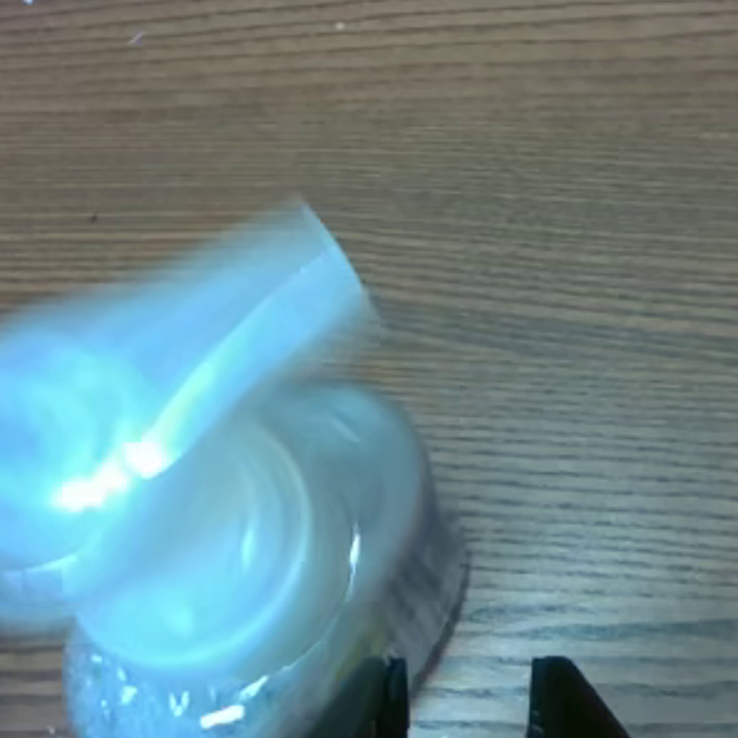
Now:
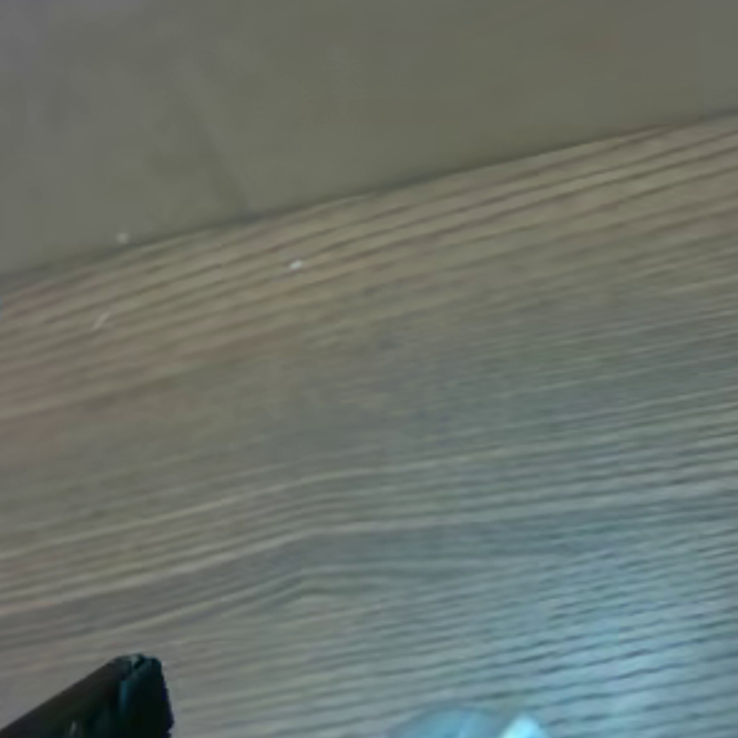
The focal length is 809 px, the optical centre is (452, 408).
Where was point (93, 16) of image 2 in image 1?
out of view
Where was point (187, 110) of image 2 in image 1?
out of view
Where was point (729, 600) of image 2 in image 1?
[665, 430]
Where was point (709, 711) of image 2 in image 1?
[616, 522]
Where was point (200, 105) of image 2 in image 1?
out of view
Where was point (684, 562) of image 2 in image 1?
[634, 388]
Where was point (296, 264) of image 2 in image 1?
[341, 26]
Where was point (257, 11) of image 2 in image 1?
out of view
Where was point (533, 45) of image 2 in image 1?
out of view
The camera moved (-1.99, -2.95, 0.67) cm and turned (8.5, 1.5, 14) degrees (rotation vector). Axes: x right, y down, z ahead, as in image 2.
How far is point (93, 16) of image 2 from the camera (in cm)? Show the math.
Same point in image 1: out of view, so can't triangulate
Depth ≈ 25.9 cm
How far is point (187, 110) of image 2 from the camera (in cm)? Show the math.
Same point in image 1: out of view, so can't triangulate
Depth ≈ 29.5 cm
